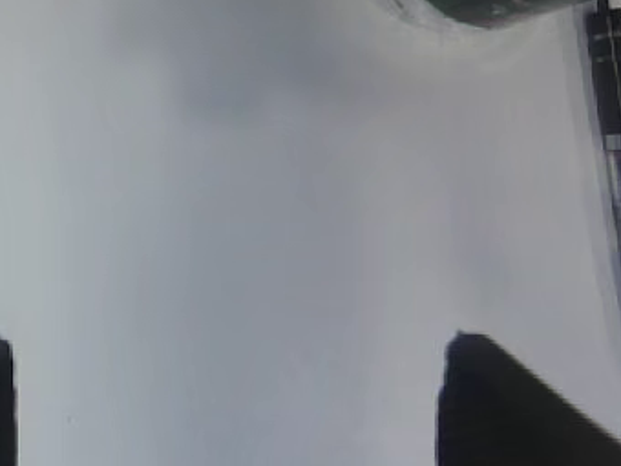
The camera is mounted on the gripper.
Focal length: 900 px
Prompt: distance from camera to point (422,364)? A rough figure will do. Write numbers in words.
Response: thirty-one centimetres

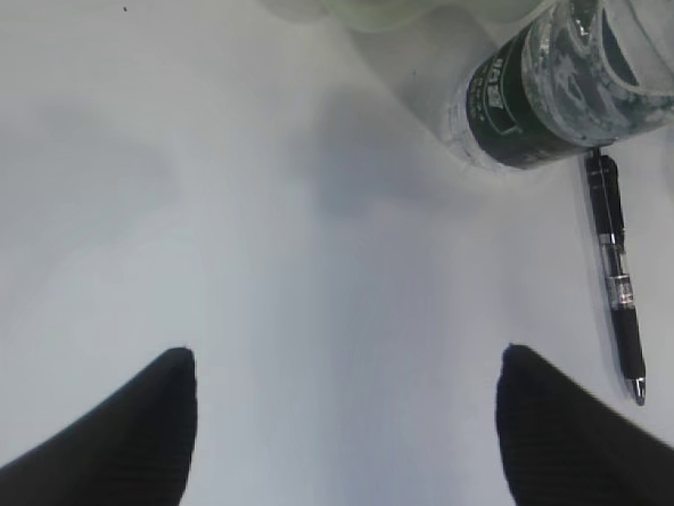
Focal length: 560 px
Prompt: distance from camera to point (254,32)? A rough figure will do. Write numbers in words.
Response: twenty-eight centimetres

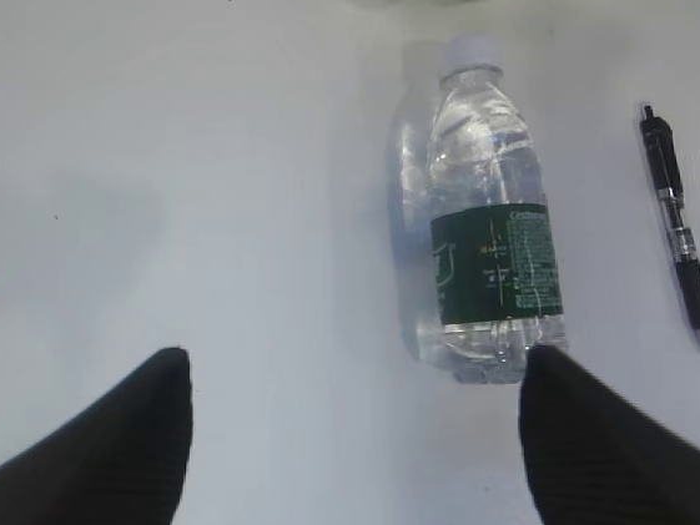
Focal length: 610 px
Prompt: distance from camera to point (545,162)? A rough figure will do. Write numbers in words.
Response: thirty-six centimetres

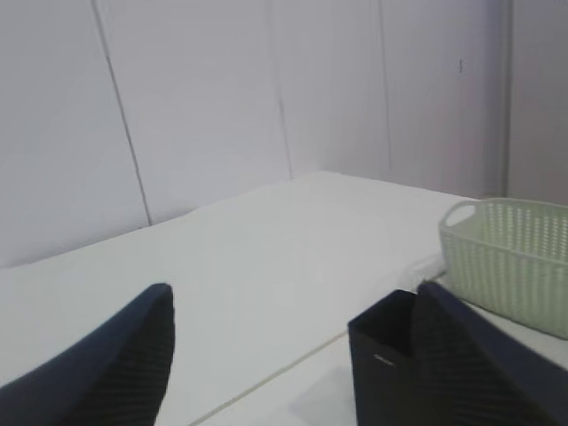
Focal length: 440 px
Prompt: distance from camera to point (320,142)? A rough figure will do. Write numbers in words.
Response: one hundred twenty centimetres

